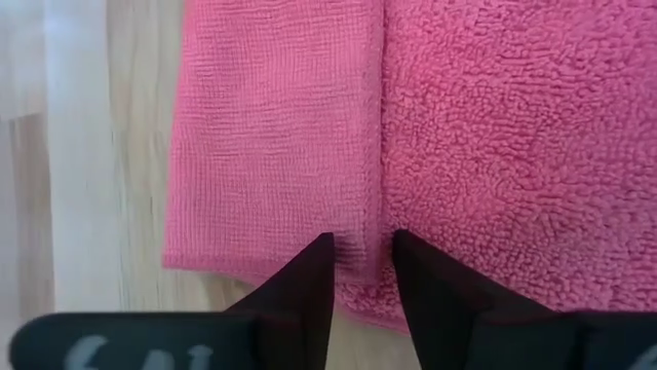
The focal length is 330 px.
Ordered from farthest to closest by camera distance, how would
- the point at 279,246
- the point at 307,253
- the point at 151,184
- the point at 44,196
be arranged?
the point at 44,196 → the point at 151,184 → the point at 279,246 → the point at 307,253

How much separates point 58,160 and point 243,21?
12.7 cm

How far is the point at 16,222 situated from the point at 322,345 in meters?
0.197

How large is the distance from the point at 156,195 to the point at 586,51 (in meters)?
0.163

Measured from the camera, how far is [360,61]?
0.104 meters

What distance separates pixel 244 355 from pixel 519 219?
0.082m

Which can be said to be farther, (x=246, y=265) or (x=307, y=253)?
(x=246, y=265)

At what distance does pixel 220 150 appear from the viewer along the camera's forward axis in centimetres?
11.9

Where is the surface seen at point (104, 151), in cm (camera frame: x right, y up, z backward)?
(-10.9, 1.8, -15.8)

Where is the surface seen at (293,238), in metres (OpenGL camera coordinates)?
(-0.013, -0.017, -0.110)

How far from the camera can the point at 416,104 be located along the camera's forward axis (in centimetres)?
10.1

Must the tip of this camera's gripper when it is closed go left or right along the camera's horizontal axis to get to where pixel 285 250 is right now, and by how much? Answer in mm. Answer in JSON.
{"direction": "left", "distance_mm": 25}

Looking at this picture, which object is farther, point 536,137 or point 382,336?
point 382,336

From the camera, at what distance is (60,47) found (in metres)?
0.169

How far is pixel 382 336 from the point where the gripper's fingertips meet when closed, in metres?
0.032

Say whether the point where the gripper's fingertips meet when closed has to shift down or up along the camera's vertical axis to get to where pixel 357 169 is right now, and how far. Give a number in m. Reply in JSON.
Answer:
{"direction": "up", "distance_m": 0.025}

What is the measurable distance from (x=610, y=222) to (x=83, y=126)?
21.3 cm

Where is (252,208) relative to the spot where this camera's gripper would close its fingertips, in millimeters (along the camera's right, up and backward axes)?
(-37, 12, -5)

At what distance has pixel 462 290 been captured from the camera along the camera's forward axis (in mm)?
66

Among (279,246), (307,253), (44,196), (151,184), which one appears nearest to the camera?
(307,253)

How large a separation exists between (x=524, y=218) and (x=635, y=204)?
0.027m

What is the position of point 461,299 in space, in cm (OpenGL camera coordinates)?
(2.4, -2.1, -6.2)

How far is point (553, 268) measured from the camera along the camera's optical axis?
0.290 feet

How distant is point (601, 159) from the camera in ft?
0.286

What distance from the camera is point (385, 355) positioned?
0.373 feet

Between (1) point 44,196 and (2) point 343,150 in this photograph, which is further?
(1) point 44,196

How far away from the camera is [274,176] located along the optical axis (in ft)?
0.369
